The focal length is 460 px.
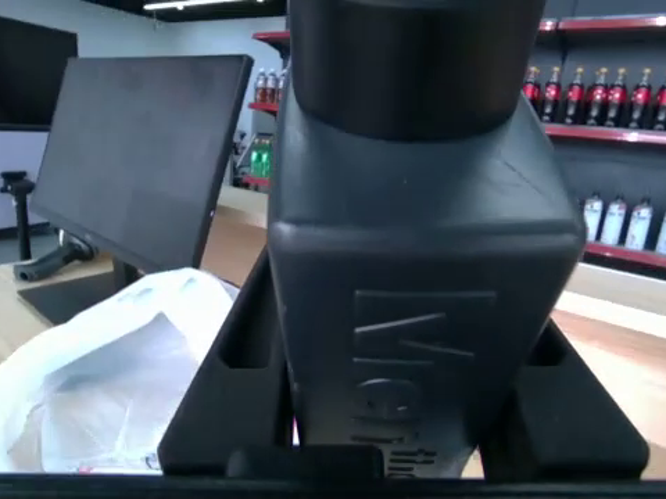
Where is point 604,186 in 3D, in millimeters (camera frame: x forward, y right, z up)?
(1869, 1137, 264)

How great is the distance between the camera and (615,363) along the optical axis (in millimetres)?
472

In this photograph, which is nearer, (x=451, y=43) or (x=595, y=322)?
(x=451, y=43)

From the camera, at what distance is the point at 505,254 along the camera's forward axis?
0.051 m

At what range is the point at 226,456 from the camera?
65 millimetres

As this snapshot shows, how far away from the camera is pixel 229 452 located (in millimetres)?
66

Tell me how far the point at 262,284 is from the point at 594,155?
211.6 cm

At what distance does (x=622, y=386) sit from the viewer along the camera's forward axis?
0.473 m

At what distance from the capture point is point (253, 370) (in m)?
0.079

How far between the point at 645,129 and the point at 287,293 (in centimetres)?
187.3

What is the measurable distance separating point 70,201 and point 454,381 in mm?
764

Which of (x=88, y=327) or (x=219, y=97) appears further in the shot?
(x=219, y=97)

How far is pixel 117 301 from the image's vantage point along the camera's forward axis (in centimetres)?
43.8

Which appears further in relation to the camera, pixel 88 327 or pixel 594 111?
pixel 594 111

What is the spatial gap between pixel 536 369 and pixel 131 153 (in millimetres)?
643

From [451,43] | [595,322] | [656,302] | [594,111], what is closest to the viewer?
[451,43]

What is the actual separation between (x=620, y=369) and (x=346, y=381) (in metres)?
0.512

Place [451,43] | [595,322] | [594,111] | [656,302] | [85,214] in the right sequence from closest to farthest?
[451,43] → [656,302] → [595,322] → [85,214] → [594,111]

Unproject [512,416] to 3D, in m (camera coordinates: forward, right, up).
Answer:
(0.075, 0.030, -0.028)

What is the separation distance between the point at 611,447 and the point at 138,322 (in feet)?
1.500

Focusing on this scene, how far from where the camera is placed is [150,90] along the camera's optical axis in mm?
611

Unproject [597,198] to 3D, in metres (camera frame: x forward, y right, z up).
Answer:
(1.758, 1.041, 0.199)

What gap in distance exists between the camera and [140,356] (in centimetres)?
48.4
